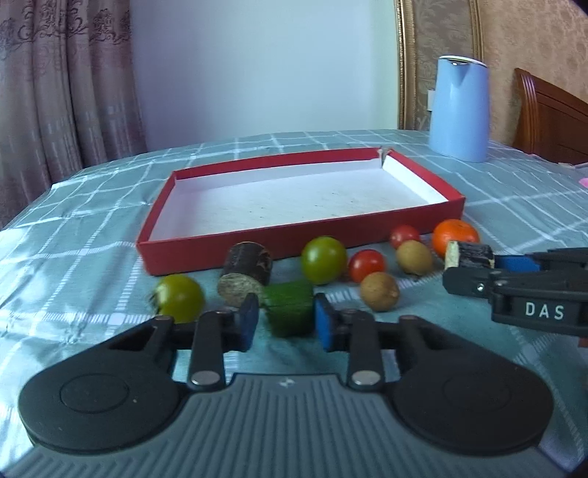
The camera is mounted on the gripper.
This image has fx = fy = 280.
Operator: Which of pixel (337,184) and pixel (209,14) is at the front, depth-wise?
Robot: Pixel (337,184) is nearer.
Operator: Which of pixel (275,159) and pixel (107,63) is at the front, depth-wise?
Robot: Pixel (275,159) is nearer.
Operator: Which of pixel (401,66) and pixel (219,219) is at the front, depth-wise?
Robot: Pixel (219,219) is nearer.
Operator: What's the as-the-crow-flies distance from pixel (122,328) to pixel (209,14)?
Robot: ~51.0 inches
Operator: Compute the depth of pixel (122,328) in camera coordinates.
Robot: It's roughly 6.3 inches from the lens.
